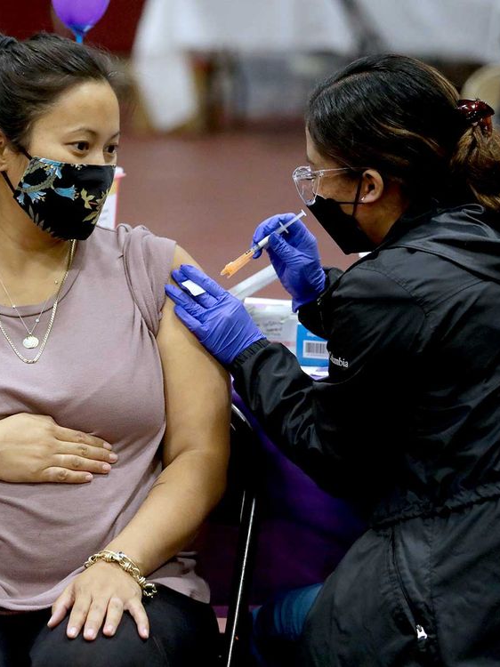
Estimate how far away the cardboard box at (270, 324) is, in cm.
453.1
